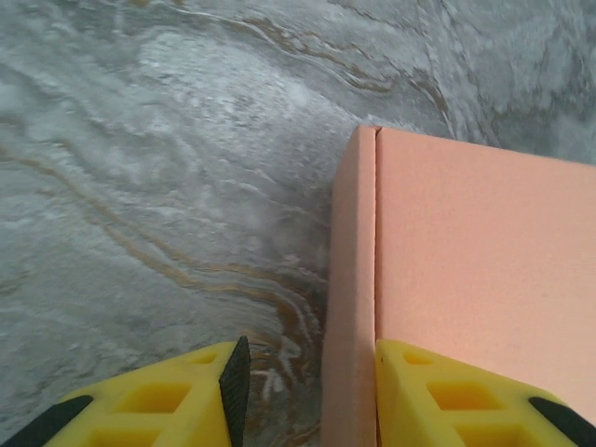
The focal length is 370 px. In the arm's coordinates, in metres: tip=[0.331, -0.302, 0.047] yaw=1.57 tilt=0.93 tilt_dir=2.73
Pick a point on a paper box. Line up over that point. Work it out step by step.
Paper box: pixel (484, 251)
Spot straight below the gripper: (262, 363)
Offset right in the image: about 0.054 m
Offset up in the image: about 0.032 m
Image right, in the arm's axes = (cos(yaw), sin(yaw)) = (cos(1.57), sin(1.57)) = (0.001, 1.000)
Image up, in the arm's axes = (-sin(yaw), cos(yaw)) = (-1.000, 0.001)
Move = offset right * image right + offset up * image up = 0.054 * (0.001, 1.000) + 0.032 * (-1.000, 0.001) = (-0.032, 0.054) m
New position = tip + move = (0.331, -0.302) + (-0.032, 0.054) = (0.299, -0.248) m
Length of the move = sqrt((-0.032)^2 + 0.054^2) = 0.063 m
Lined up before the move (within 0.02 m)? 0.063 >= 0.02, so no
